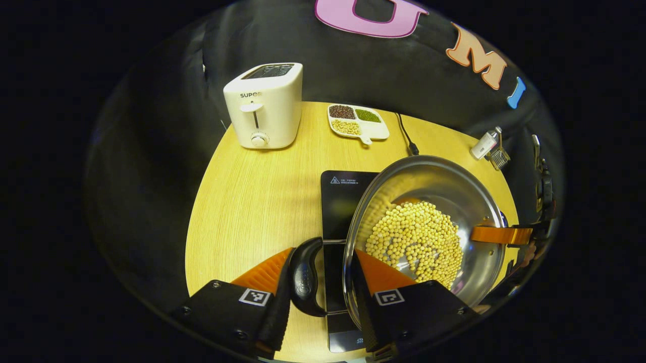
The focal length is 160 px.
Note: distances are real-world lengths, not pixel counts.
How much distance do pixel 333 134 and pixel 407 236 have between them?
0.288m

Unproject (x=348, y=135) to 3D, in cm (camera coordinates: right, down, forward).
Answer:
(5.7, -12.3, 35.4)

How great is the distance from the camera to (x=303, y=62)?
33.8 centimetres

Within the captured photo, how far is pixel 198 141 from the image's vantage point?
36.4 centimetres

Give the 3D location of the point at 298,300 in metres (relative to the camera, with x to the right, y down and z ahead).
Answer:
(-0.019, 0.096, 0.086)

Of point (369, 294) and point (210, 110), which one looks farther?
point (210, 110)

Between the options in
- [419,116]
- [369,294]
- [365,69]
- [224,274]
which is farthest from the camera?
[419,116]

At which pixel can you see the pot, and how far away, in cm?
[441, 180], 20.9 cm

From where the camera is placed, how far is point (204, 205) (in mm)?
209

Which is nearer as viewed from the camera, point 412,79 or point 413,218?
point 413,218

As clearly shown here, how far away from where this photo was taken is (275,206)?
23.7 cm

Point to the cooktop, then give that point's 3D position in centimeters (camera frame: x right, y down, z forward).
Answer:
(343,201), at (2.6, 2.9, 21.6)

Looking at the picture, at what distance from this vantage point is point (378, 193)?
7.43 inches

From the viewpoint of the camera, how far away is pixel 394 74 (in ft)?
1.174

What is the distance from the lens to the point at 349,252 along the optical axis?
0.392 feet

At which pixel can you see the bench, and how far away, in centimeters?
[252,201], 23.4 centimeters

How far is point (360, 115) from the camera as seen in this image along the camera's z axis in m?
0.415

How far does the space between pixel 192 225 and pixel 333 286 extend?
232mm

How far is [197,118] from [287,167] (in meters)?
0.358

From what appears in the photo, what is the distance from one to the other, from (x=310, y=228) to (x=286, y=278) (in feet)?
0.436
